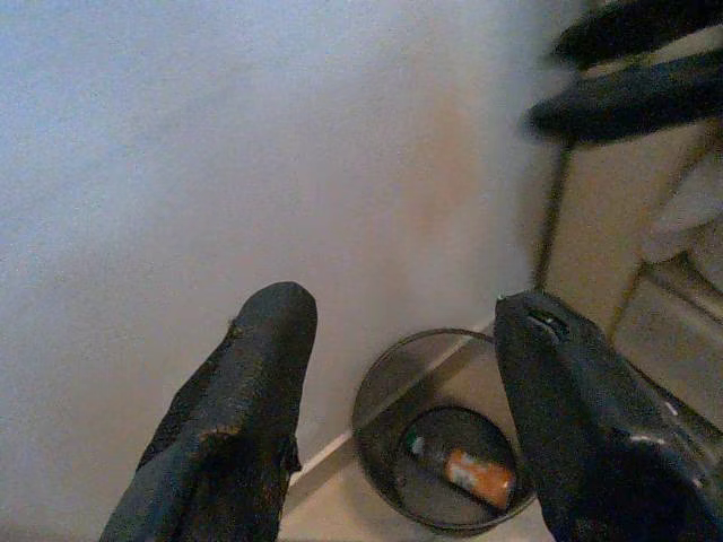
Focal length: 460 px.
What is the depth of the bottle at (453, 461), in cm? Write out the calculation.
Actual size ≈ 17.0 cm
Endpoints: (405, 435), (511, 493)
Apparent size = √((511 − 405)² + (493 − 435)²) = 121 px
Distance = focal length × actual size / apparent size = 460 × 17.0 / 121 = 64.6 cm
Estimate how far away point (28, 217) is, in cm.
25.4
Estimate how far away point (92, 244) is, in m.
0.285
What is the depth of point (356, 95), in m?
0.344
